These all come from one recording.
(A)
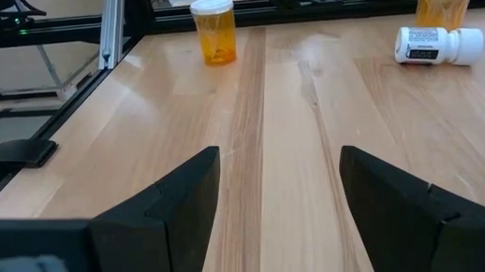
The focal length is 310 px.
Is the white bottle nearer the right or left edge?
right
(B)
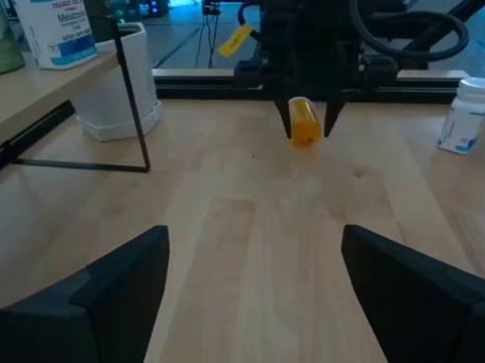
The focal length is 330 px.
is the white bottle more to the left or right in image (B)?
right
